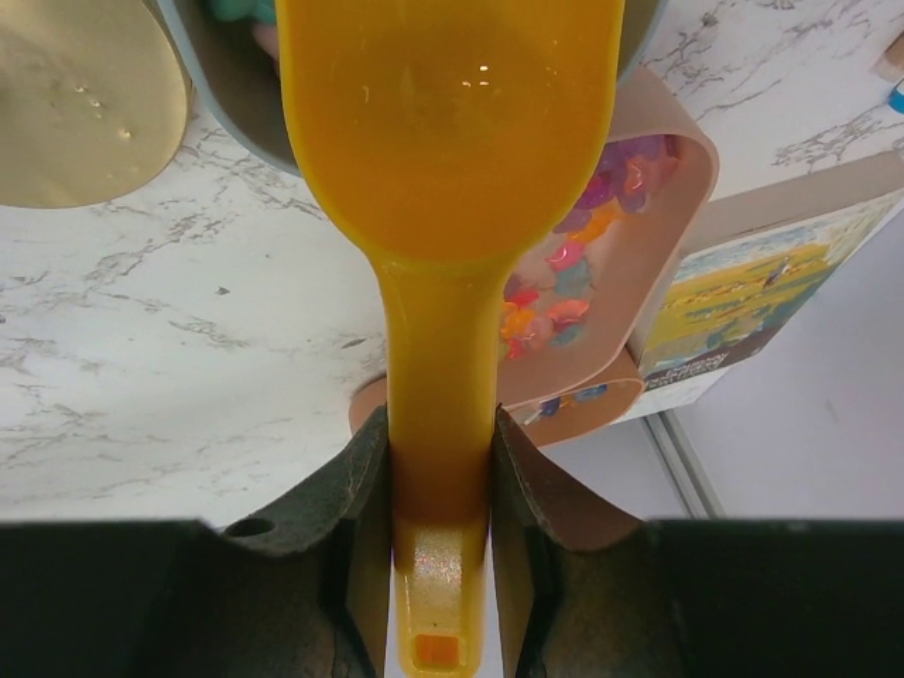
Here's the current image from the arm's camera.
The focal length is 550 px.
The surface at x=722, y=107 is 0 millimeters above the table.
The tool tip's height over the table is 97 millimeters.
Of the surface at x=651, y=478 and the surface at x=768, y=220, the surface at x=651, y=478 is higher.
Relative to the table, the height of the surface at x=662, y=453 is 29 millimeters.
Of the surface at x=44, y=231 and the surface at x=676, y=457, the surface at x=676, y=457 is higher.
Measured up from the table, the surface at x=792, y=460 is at 97 millimeters.
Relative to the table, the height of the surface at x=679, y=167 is 32 millimeters.
